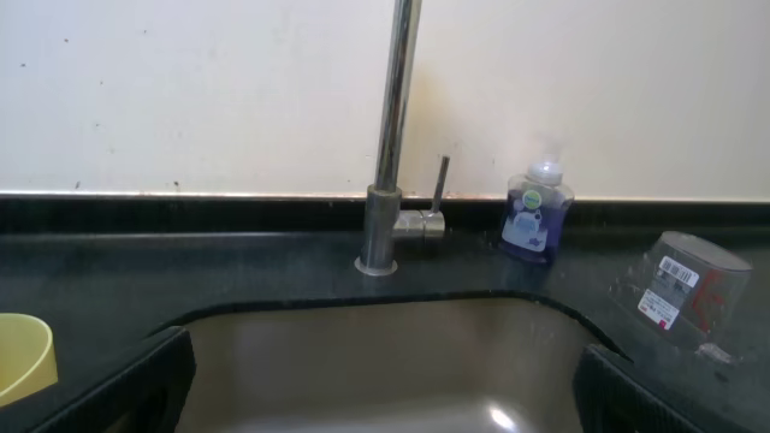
Operator: If you want to line up with the soap bottle seen at (534, 217), is it a left or a right move?
Robot: right
Operator: How far off are the gripper fingertips from the faucet seen at (391, 143) in cm? Leave out the unit.
Robot: 30.6
Operator: Robot, how far forward along the tool axis is the soap bottle seen at (534, 217) from your fingertips in cm? Leave out the unit.
Robot: 36.7
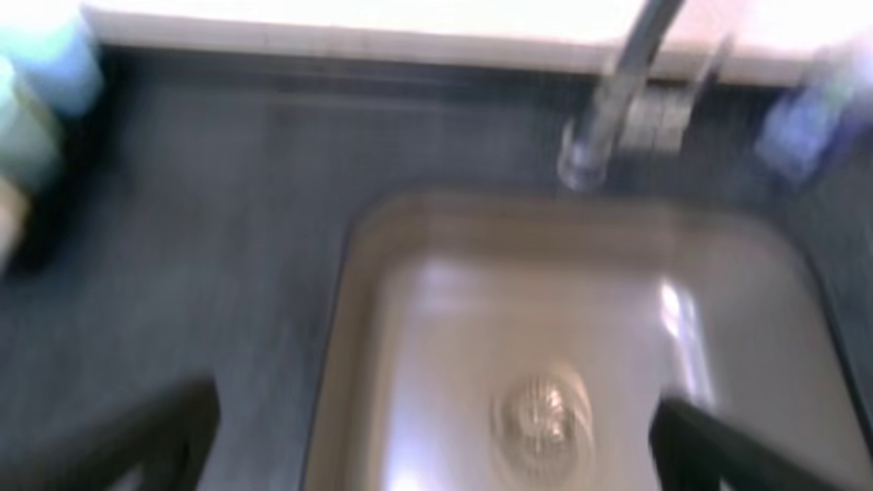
Operator: If you want to line up with the basin seen at (411, 356), is it a left or a right move?
Robot: left
Operator: How far off are the gripper fingertips from the curved faucet seen at (621, 89) in cm? Leave out the unit.
Robot: 33.4
Operator: Robot, how far forward along the tool axis is the basin seen at (411, 356) from your fingertips in cm? Leave out the unit.
Robot: 20.3
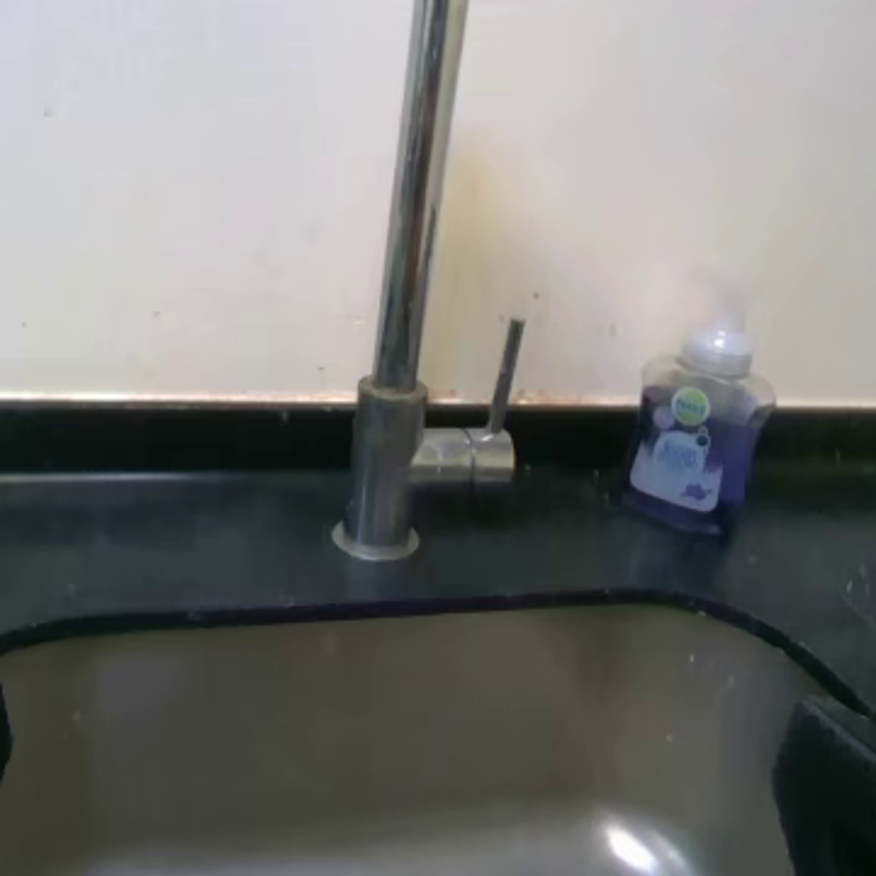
Operator: If you want to line up with the blue soap bottle seen at (692, 434), is it a left or a right move?
Robot: right
Operator: How far off are the gripper fingertips from the faucet seen at (407, 293) in cm? Leave out the unit.
Robot: 30.7
Operator: Robot, how far forward along the tool axis is the blue soap bottle seen at (692, 434) from your fingertips in cm? Leave out the unit.
Robot: 36.9
